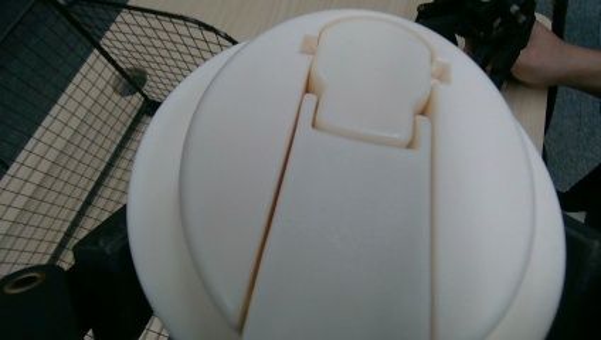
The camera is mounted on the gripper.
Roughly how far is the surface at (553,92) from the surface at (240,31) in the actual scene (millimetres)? About 414 mm apart.
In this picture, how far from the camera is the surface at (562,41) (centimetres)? It's 31 cm away.
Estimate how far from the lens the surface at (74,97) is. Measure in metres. Roughly 0.42 m.
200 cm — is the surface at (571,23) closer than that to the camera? Yes.
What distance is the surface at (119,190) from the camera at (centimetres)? The surface at (119,190) sits about 36 cm away.
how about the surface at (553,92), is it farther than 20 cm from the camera Yes.
